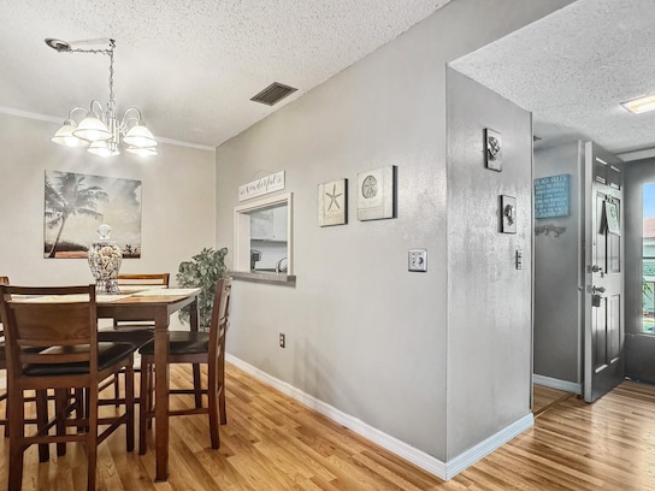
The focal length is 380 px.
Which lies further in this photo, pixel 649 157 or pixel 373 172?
pixel 649 157

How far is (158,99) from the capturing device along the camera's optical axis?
10.6 feet

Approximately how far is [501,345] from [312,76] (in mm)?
2274

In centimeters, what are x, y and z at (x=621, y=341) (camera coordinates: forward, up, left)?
(351, -88, -272)

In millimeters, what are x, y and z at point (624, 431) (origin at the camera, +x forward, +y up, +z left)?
(2526, -1235, -1972)

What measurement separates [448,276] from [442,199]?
16.1 inches

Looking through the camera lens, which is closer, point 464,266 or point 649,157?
point 464,266

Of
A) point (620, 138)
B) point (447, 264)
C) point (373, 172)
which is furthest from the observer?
point (620, 138)

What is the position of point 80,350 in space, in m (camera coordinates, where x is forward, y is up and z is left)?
(1.91, -0.53, 1.23)

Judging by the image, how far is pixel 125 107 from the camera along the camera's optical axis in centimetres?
343

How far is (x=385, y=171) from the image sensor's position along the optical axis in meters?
2.33

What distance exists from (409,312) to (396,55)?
1.54 metres

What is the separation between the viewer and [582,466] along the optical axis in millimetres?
2096

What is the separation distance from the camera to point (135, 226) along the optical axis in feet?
13.5

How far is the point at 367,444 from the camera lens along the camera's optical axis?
7.74ft

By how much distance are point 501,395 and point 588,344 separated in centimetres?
113

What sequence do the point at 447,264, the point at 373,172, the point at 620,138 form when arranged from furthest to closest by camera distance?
the point at 620,138 → the point at 373,172 → the point at 447,264

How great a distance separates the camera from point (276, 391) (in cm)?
331

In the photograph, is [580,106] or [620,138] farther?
[620,138]

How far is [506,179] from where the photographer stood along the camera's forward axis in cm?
245

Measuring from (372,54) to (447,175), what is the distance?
1.04 m

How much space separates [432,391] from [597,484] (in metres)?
0.91

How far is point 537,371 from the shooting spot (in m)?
3.53
